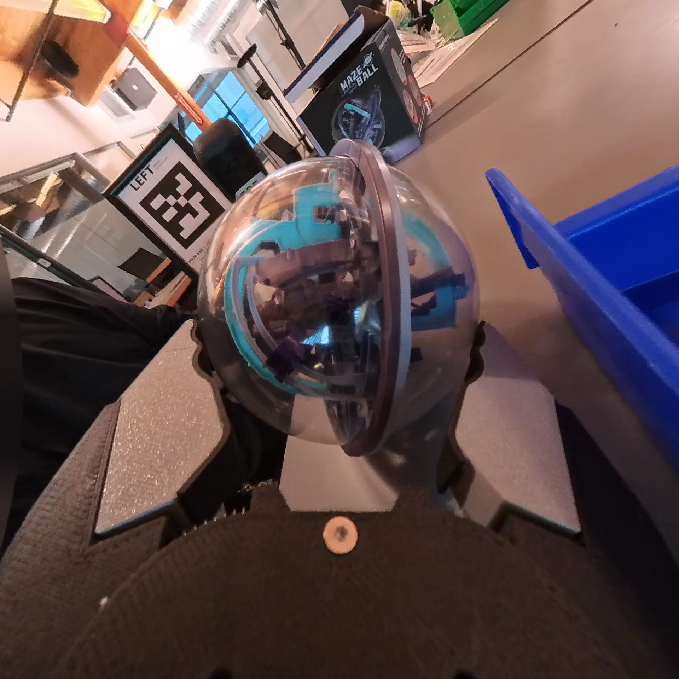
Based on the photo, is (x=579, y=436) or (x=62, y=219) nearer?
(x=579, y=436)

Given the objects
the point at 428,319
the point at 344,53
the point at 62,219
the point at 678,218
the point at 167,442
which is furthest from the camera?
the point at 62,219

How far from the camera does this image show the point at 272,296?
10.6cm

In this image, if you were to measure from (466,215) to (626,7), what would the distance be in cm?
36.8

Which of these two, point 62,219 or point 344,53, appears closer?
point 344,53

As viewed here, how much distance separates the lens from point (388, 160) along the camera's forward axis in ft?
1.76

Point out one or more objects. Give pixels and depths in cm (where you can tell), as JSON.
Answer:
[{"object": "maze ball", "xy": [336, 297], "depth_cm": 10.1}, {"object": "blue bin", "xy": [606, 279]}, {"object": "table", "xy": [551, 110], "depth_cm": 31.7}]

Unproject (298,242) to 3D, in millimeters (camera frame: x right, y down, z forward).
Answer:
(-15, -36, 106)

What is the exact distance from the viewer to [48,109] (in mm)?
3799

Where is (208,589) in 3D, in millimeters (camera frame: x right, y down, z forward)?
(-20, 38, 43)

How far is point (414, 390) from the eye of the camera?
0.360ft

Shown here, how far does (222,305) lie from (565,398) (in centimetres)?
17.0

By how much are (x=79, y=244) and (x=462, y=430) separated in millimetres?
5133

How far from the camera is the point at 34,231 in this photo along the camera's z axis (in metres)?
3.62

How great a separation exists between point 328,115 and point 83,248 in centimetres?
466.7

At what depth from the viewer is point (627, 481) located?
0.12m

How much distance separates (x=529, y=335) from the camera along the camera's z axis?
17.7cm

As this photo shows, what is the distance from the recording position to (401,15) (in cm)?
309.0
